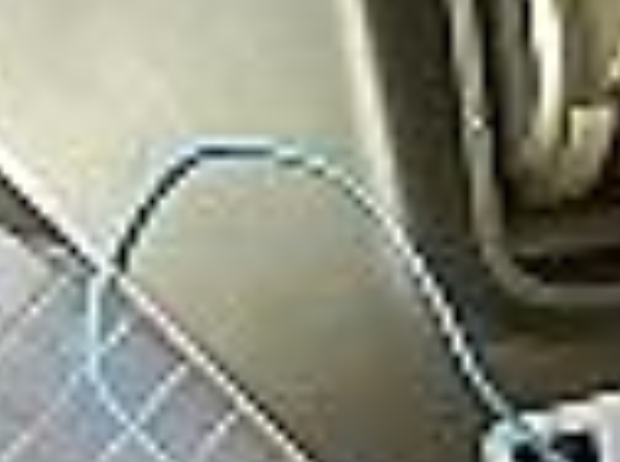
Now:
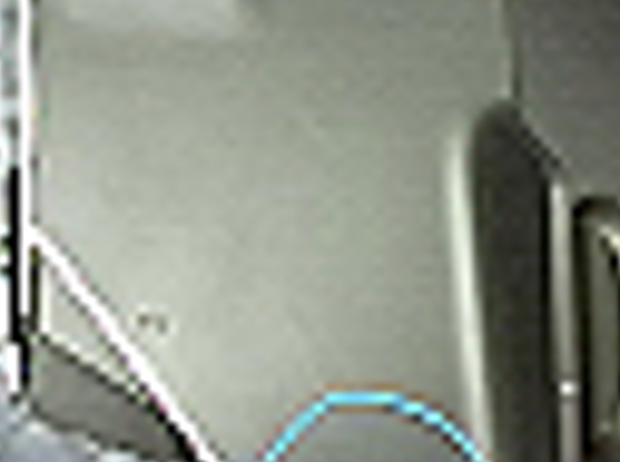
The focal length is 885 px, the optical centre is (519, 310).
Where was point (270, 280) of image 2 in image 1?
[109, 13]
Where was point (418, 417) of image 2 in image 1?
[308, 167]
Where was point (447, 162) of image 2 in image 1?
out of view
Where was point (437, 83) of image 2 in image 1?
out of view
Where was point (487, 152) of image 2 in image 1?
out of view
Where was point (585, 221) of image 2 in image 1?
out of view
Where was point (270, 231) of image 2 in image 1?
out of view
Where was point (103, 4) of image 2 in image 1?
out of view
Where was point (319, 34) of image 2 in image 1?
out of view
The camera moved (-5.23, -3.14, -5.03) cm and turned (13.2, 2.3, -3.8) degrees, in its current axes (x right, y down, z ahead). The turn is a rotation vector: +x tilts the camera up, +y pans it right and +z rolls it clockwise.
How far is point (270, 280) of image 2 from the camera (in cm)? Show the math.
Same point in image 1: (109, 13)
Lens distortion: small
Corrected for the turn = (109, 13) rotated by (-13.2, -2.3, 3.8) degrees = (101, 197)
Shift in x = 101 − 270 = -169 px
Pixels from centre = 101 − 519 = -418 px
Depth = (focal length × move right − pixels from centre × move ahead) / shift = (885 × (-5.23) − (-418) × (-5.03)) / (-169) = (-4628.55 − 2102.54) / (-169) = -6731.09 / (-169) = 39.8 cm
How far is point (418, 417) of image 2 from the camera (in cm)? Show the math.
Same point in image 1: (308, 167)
Lens distortion: small
Corrected for the turn = (308, 167) rotated by (-13.2, -2.3, 3.8) degrees = (276, 357)
Shift in x = 276 − 418 = -142 px
Pixels from centre = 276 − 519 = -243 px
Depth = (focal length × move right − pixels from centre × move ahead) / shift = (885 × (-5.23) − (-243) × (-5.03)) / (-142) = (-4628.55 − 1222.29) / (-142) = -5850.84 / (-142) = 41.2 cm
